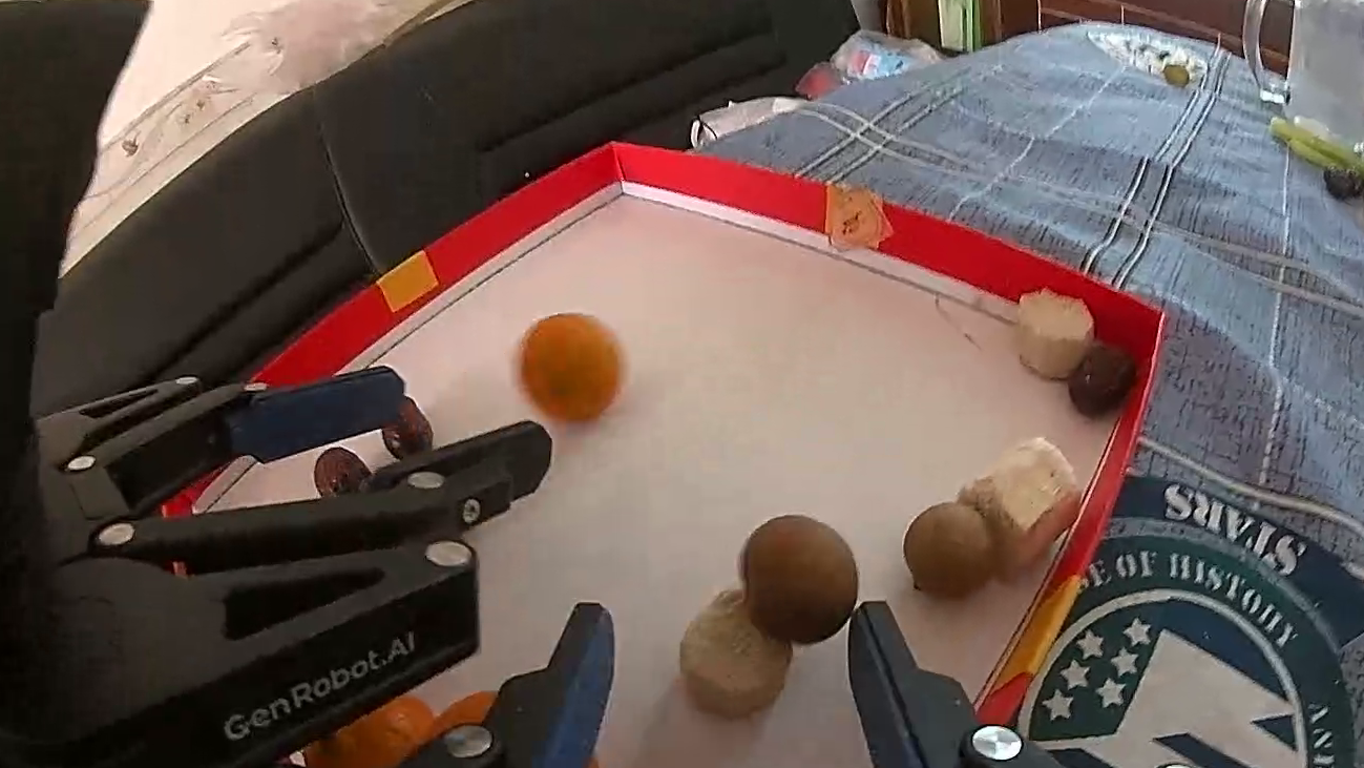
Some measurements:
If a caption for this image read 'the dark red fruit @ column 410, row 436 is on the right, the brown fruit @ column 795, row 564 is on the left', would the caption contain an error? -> yes
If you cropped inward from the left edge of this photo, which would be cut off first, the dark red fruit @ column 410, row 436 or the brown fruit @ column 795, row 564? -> the dark red fruit
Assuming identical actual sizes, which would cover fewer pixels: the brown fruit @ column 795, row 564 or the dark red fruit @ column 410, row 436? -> the dark red fruit
